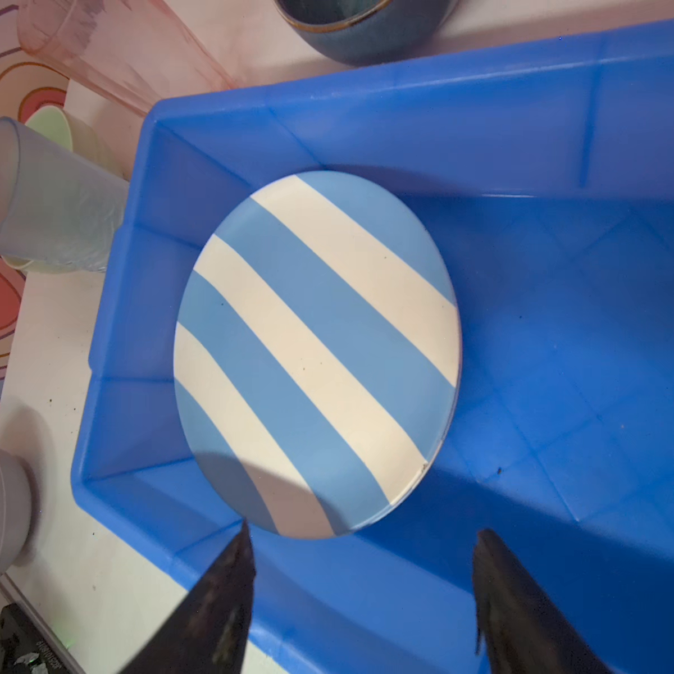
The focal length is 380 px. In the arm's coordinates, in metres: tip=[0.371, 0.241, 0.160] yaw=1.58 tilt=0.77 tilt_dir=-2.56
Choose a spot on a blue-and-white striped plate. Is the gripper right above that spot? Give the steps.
Blue-and-white striped plate: pixel (319, 326)
Spot straight below the gripper: (473, 464)
Gap right in the picture ≈ -0.078 m
Gap up in the picture ≈ 0.076 m
Picture right, in the arm's axes = (cos(yaw), sin(yaw)) = (cos(1.58), sin(1.58)) = (-0.009, 1.000)
Picture up, in the arm's axes = (-sin(yaw), cos(yaw)) = (-1.000, -0.009)
Move = gap right × picture right + gap up × picture up = -0.078 × (-0.009, 1.000) + 0.076 × (-1.000, -0.009) = (-0.075, -0.079) m
Target = tip + move = (0.371, 0.241) + (-0.075, -0.079) = (0.296, 0.162) m
Distance to move = √((-0.075)² + (-0.079)²) = 0.109 m
Lined up (within 0.02 m)? 0.109 ≥ 0.02, so no
